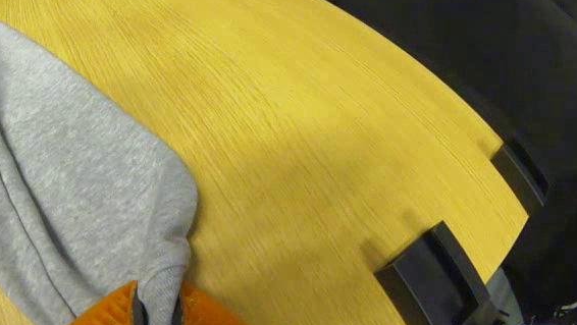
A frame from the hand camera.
Looking at this photo, what's the depth of the spot at x=126, y=105?
I'd estimate 213 millimeters.
is the spot at x=114, y=229 closer than 400 millimeters to the camera
(Y/N)
Y.
Check if the spot at x=54, y=14 is closer to camera than the spot at x=35, y=221. (Y/N)
N.
